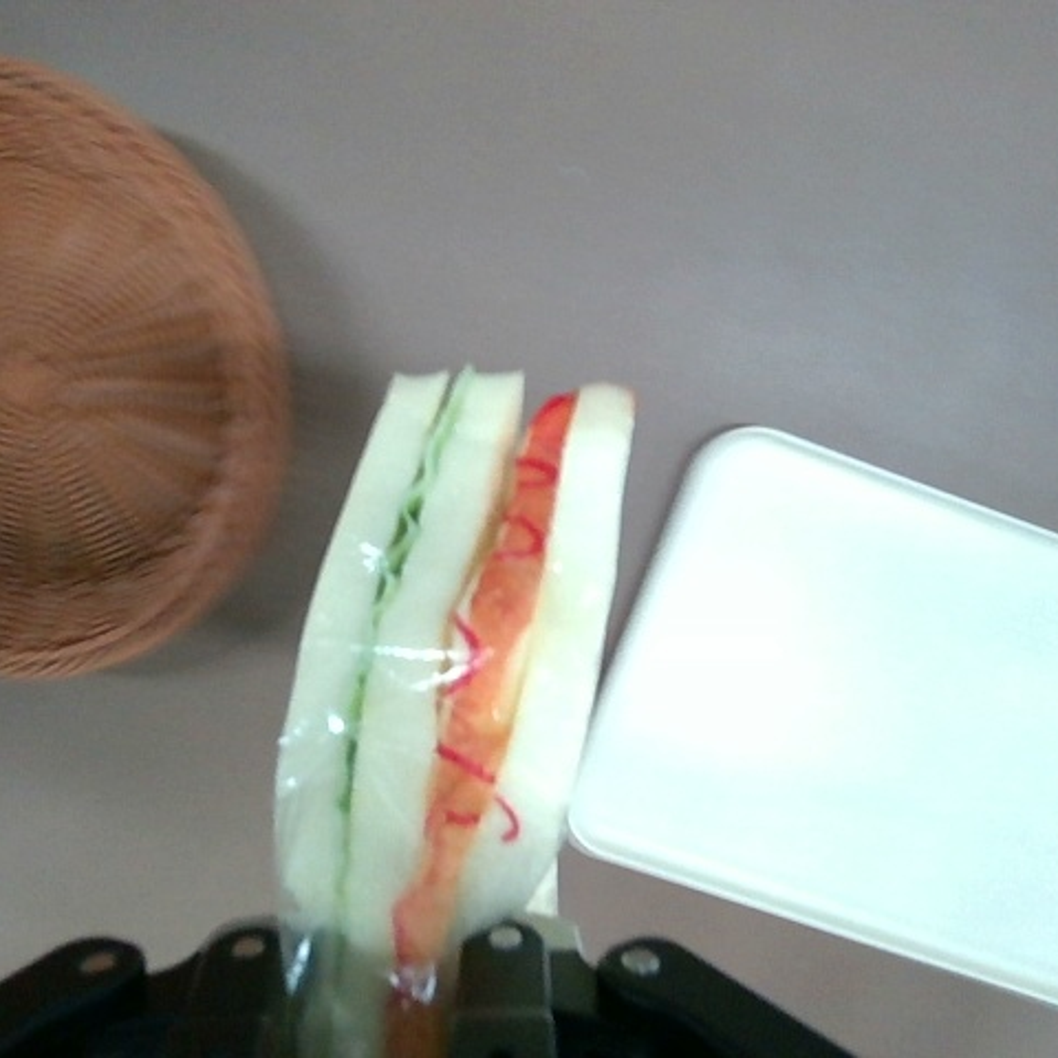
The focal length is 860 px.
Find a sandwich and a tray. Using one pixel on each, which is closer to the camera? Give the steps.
Sandwich: pixel (450, 664), depth ≈ 12.2 cm
Tray: pixel (924, 730), depth ≈ 48.3 cm
Compare the depths: 12.2 < 48.3
Answer: sandwich
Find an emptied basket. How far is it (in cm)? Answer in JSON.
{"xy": [31, 364], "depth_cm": 44.1}
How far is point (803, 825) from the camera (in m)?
0.499
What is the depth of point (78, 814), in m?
0.515
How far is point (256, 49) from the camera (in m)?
0.414
